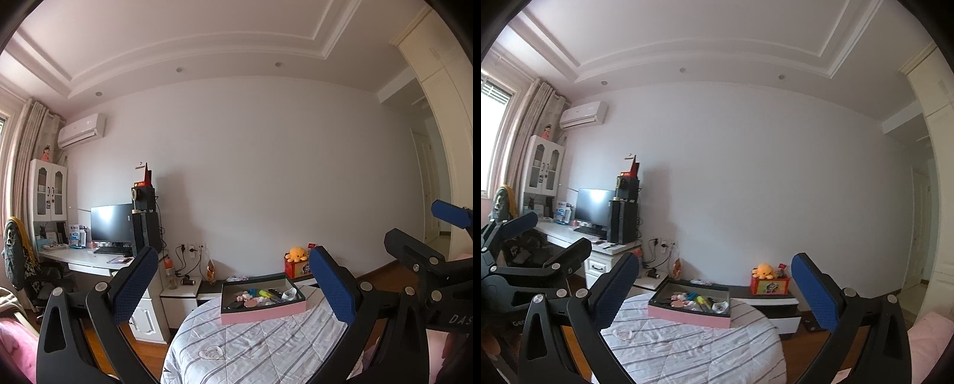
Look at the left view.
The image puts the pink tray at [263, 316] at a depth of 0.47 m.
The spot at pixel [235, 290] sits 0.69 m from the camera.
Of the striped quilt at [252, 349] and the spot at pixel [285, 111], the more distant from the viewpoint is the spot at pixel [285, 111].
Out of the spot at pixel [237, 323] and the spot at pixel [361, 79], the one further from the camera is the spot at pixel [361, 79].
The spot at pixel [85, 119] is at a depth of 1.53 m.
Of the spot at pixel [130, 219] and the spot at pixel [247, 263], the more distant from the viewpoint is the spot at pixel [247, 263].
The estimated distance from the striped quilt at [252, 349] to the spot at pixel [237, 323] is 0.14 m.
